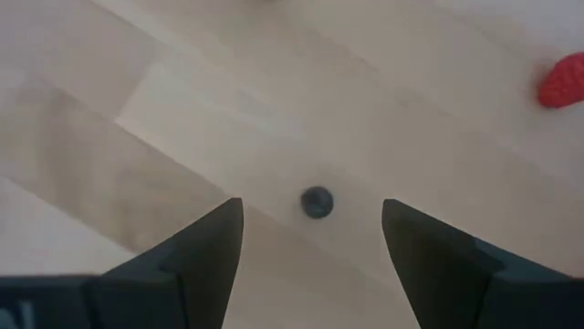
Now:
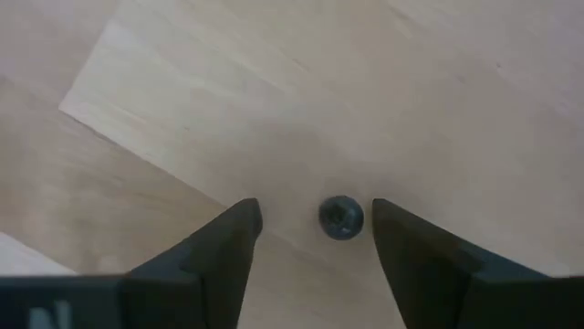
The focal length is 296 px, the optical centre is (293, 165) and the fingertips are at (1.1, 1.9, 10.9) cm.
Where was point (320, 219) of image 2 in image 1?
[301, 202]
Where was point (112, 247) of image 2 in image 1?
[146, 226]
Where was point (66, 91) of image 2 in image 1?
[119, 111]
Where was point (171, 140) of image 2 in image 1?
[196, 148]
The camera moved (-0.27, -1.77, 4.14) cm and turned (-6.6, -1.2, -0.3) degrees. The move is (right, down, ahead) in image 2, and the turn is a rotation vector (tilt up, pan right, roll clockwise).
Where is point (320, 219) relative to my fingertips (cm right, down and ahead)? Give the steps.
In image 1: (301, 202)
Lens distortion: small
Without the rotation = (301, 202) rotated by (6.6, 1.2, 0.3) degrees = (307, 168)
Parallax in y = 168 − 219 = -51 px
Pixels from centre = 168 − 165 = 3 px
Depth = (focal length × move down − pixels from centre × move ahead) / parallax = (296 × (-1.77) − 3 × 4.14) / (-51) = (-523.92 − 12.42) / (-51) = -536.34 / (-51) = 10.5 cm
Right of the camera = (x − centre x) × depth / focal length = (320 − 293) × 10.5 / 296 = 1.0 cm
Down from the camera = (y − centre y) × depth / focal length = (219 − 165) × 10.5 / 296 = 1.9 cm
From the fingertips = (right, down, depth) − fingertips = (1.0, 1.9, 10.5) − (1.1, 1.9, 10.9) = (-0.1, 0.0, -0.4) cm
Would the fingertips close on that exact spot? yes
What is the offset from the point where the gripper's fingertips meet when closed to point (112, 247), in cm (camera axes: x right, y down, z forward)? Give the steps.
In image 1: (146, 226)
Lens distortion: small
Without the rotation = (146, 226) rotated by (6.6, 1.2, 0.3) degrees = (156, 190)
Parallax in y = 190 − 247 = -57 px
Pixels from centre = 190 − 165 = 25 px
Depth = (focal length × move down − pixels from centre × move ahead) / parallax = (296 × (-1.77) − 25 × 4.14) / (-57) = (-523.92 − 103.5) / (-57) = -627.42 / (-57) = 11.0 cm
Right of the camera = (x − centre x) × depth / focal length = (112 − 293) × 11.0 / 296 = -6.7 cm
Down from the camera = (y − centre y) × depth / focal length = (247 − 165) × 11.0 / 296 = 3.0 cm
From the fingertips = (right, down, depth) − fingertips = (-6.7, 3.0, 11.0) − (1.1, 1.9, 10.9) = (-7.8, 1.1, 0.1) cm
Would the fingertips close on that exact spot? no
